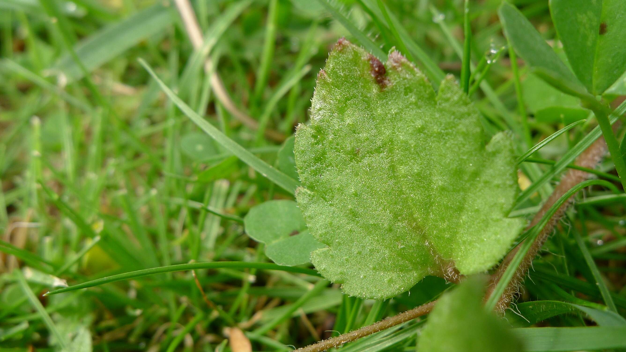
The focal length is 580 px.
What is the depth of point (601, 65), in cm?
5.9
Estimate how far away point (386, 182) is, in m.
0.059
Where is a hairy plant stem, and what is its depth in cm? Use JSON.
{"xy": [548, 229], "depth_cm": 6.4}
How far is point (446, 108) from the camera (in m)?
0.055
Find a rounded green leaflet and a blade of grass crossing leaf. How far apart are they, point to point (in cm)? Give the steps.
Rounded green leaflet: at (399, 178), depth: about 5.9 cm
Blade of grass crossing leaf: at (183, 269), depth: about 6.5 cm
Difference across the image: about 2.5 cm
Depth difference = 6.5 - 5.9 = 0.6 cm
Distance = sqrt(difference across the image^2 + depth difference^2) = sqrt(2.5^2 + 0.6^2) = 2.6 cm
